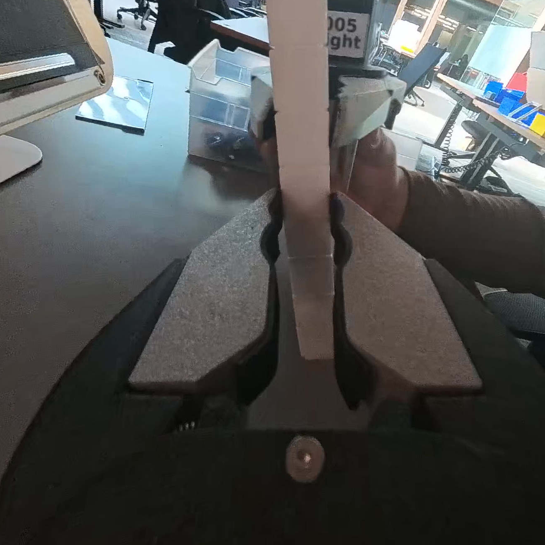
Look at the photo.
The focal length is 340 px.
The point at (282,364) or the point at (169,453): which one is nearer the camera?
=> The point at (169,453).
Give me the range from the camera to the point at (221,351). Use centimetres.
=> Approximately 7.4 cm.
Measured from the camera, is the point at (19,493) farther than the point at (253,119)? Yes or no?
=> No.
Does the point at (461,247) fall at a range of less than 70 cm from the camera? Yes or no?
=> Yes.
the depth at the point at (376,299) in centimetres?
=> Approximately 8.1 cm.
